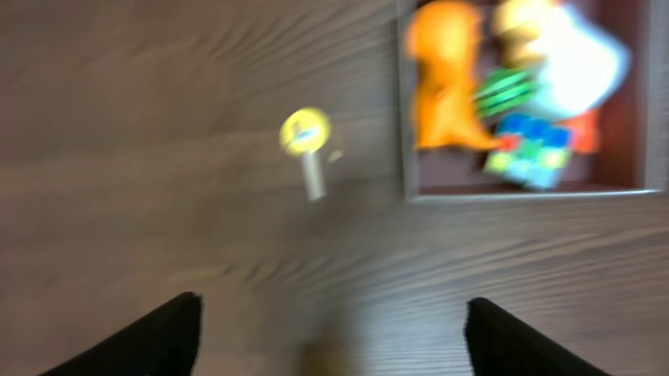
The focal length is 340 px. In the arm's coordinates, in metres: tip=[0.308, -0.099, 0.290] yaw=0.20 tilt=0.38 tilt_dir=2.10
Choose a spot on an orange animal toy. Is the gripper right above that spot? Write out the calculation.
Orange animal toy: at (442, 37)
Spot straight below the gripper: (369, 194)
Offset right in the picture ≈ 0.066 m
Offset up in the picture ≈ 0.150 m
Picture right, in the arm's axes = (cos(yaw), sin(yaw)) = (cos(0.20), sin(0.20)) = (0.980, 0.199)
Picture up, in the arm's axes = (-sin(yaw), cos(yaw)) = (-0.199, 0.980)
Move = offset right × picture right + offset up × picture up = 0.066 × (0.980, 0.199) + 0.150 × (-0.199, 0.980) = (0.035, 0.160) m
New position = tip + move = (0.308, -0.099) + (0.035, 0.160) = (0.343, 0.061) m
Length of the move = √(0.035² + 0.160²) = 0.164 m
Lined up (within 0.02 m)? 0.164 ≥ 0.02, so no
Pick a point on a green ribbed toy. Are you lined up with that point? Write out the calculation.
Green ribbed toy: at (507, 89)
Spot straight below the gripper: (369, 194)
Offset right in the picture ≈ 0.125 m
Offset up in the picture ≈ 0.103 m
Picture right, in the arm's axes = (cos(yaw), sin(yaw)) = (cos(0.20), sin(0.20)) = (0.980, 0.199)
Picture up, in the arm's axes = (-sin(yaw), cos(yaw)) = (-0.199, 0.980)
Move = offset right × picture right + offset up × picture up = 0.125 × (0.980, 0.199) + 0.103 × (-0.199, 0.980) = (0.102, 0.126) m
New position = tip + move = (0.308, -0.099) + (0.102, 0.126) = (0.410, 0.027) m
Length of the move = √(0.102² + 0.126²) = 0.162 m
Lined up (within 0.02 m)? 0.162 ≥ 0.02, so no
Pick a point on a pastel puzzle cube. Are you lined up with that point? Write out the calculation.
Pastel puzzle cube: at (528, 160)
Spot straight below the gripper: (369, 194)
Offset right in the picture ≈ 0.144 m
Offset up in the picture ≈ 0.040 m
Picture right, in the arm's axes = (cos(yaw), sin(yaw)) = (cos(0.20), sin(0.20)) = (0.980, 0.199)
Picture up, in the arm's axes = (-sin(yaw), cos(yaw)) = (-0.199, 0.980)
Move = offset right × picture right + offset up × picture up = 0.144 × (0.980, 0.199) + 0.040 × (-0.199, 0.980) = (0.133, 0.068) m
New position = tip + move = (0.308, -0.099) + (0.133, 0.068) = (0.441, -0.031) m
Length of the move = √(0.133² + 0.068²) = 0.149 m
Lined up (within 0.02 m)? 0.149 ≥ 0.02, so no
